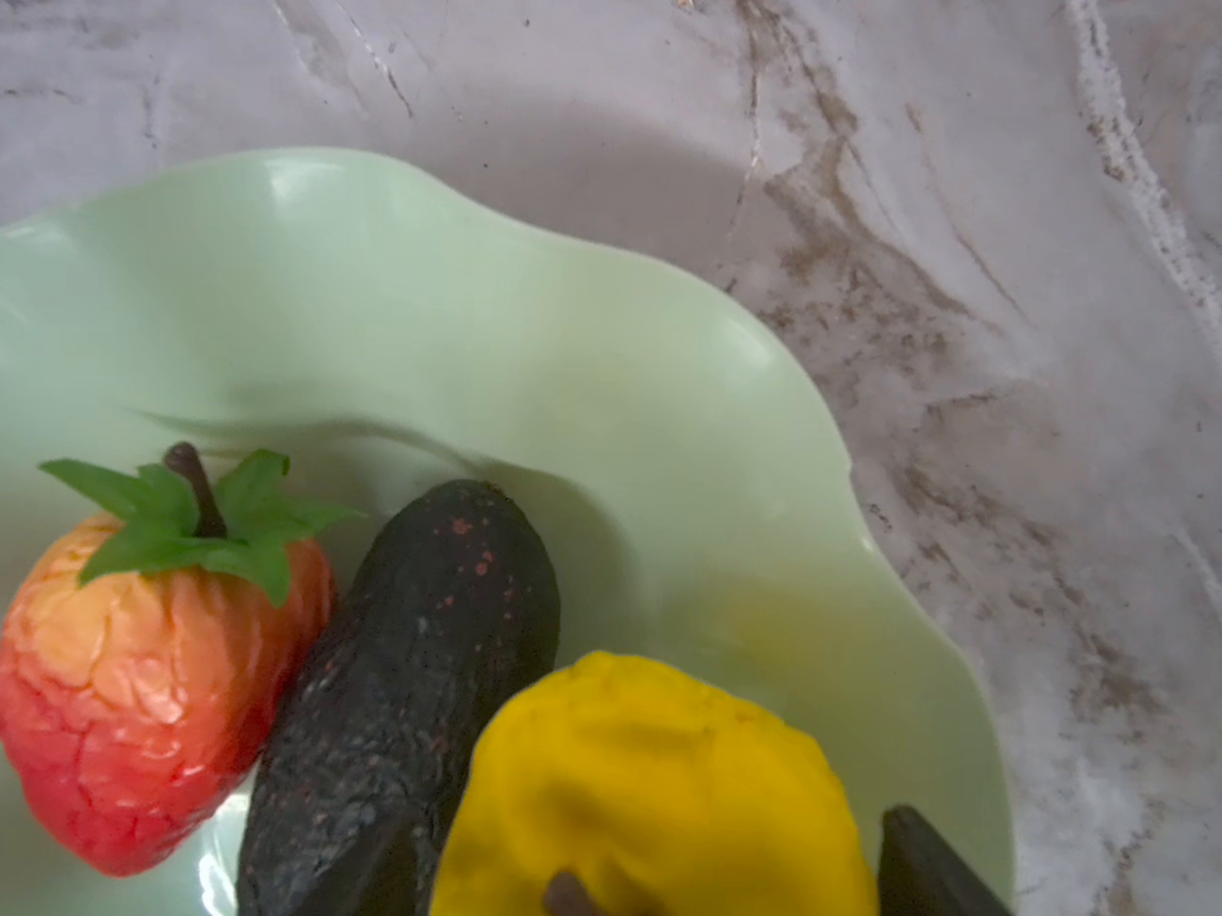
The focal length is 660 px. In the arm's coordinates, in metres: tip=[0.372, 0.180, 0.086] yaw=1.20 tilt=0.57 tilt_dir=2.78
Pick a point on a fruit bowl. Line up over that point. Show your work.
Fruit bowl: pixel (300, 305)
Going straight down, the gripper lands at: (642, 842)
Error right in the picture ≈ -0.061 m
Error up in the picture ≈ 0.079 m
Picture right, in the arm's axes = (cos(yaw), sin(yaw)) = (cos(1.20), sin(1.20)) = (0.362, 0.932)
Picture up, in the arm's axes = (-sin(yaw), cos(yaw)) = (-0.932, 0.362)
Move = error right × picture right + error up × picture up = -0.061 × (0.362, 0.932) + 0.079 × (-0.932, 0.362) = (-0.096, -0.028) m
New position = tip + move = (0.372, 0.180) + (-0.096, -0.028) = (0.276, 0.152) m
Length of the move = √((-0.096)² + (-0.028)²) = 0.100 m
Already lined up (within 0.02 m)? 0.100 ≥ 0.02, so no
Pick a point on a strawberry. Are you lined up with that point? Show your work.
Strawberry: pixel (169, 610)
Going straight down, the gripper lands at: (642, 842)
Error right in the picture ≈ -0.077 m
Error up in the picture ≈ 0.030 m
Picture right, in the arm's axes = (cos(yaw), sin(yaw)) = (cos(1.20), sin(1.20)) = (0.362, 0.932)
Picture up, in the arm's axes = (-sin(yaw), cos(yaw)) = (-0.932, 0.362)
Move = error right × picture right + error up × picture up = -0.077 × (0.362, 0.932) + 0.030 × (-0.932, 0.362) = (-0.056, -0.061) m
New position = tip + move = (0.372, 0.180) + (-0.056, -0.061) = (0.316, 0.119) m
Length of the move = √((-0.056)² + (-0.061)²) = 0.083 m
Lined up (within 0.02 m)? 0.083 ≥ 0.02, so no
